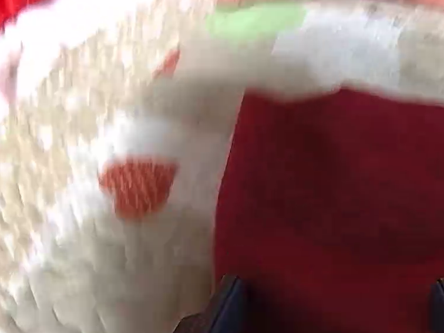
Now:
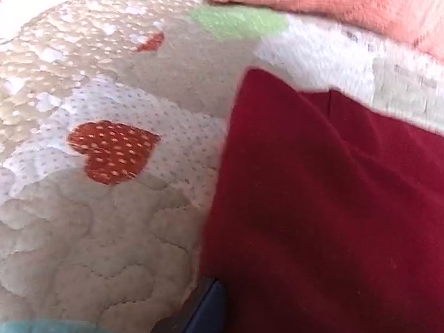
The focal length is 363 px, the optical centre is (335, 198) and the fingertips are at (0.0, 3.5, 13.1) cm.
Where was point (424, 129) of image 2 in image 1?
out of view
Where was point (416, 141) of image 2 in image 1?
[439, 126]
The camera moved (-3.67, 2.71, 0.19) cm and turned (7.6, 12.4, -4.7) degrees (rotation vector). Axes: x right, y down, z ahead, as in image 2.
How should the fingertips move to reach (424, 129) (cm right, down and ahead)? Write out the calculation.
In image 1: out of view, so can't triangulate
Depth by eye ≈ 26.9 cm
Right of the camera ≈ 6.9 cm
Down from the camera ≈ -5.3 cm
From the fingertips = (right, down, depth) - fingertips = (6.9, -5.3, 26.9) - (0.0, 3.5, 13.1) = (6.9, -8.8, 13.8) cm
Between the fingers? no
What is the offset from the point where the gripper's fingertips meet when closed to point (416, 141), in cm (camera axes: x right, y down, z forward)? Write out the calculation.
In image 1: (439, 126)
Lens distortion: small
Corrected for the turn = (439, 126) rotated by (-7.6, -12.4, 4.7) degrees = (360, 182)
Parallax in x = 360 - 416 = -56 px
Pixels from centre = 360 - 335 = 25 px
Depth = (focal length × move right - pixels from centre × move ahead) / parallax = (363 × (-3.67) - 25 × 0.19) / (-56) = (-1332.21 - 4.75) / (-56) = -1336.96 / (-56) = 23.9 cm
Right of the camera ≈ 5.5 cm
Down from the camera ≈ -3.9 cm
From the fingertips = (right, down, depth) - fingertips = (5.5, -3.9, 23.9) - (0.0, 3.5, 13.1) = (5.5, -7.4, 10.8) cm
Between the fingers? no
